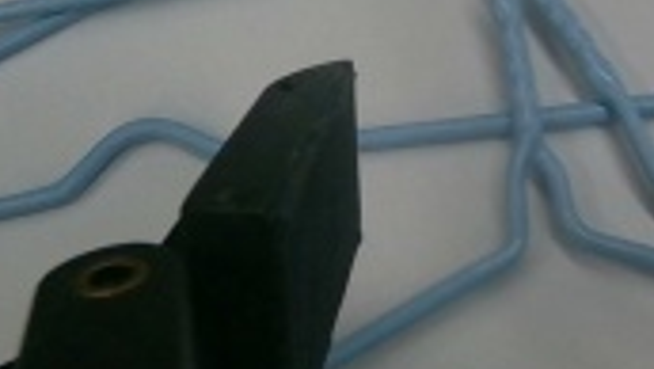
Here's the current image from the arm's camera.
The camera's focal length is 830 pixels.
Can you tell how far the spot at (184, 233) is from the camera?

about 0.074 meters

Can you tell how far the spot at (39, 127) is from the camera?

about 0.195 meters

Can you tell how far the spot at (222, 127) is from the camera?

about 0.185 meters

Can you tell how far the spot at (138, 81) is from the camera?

about 0.192 meters

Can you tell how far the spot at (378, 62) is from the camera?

about 0.179 meters

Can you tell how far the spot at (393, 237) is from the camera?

about 0.171 meters

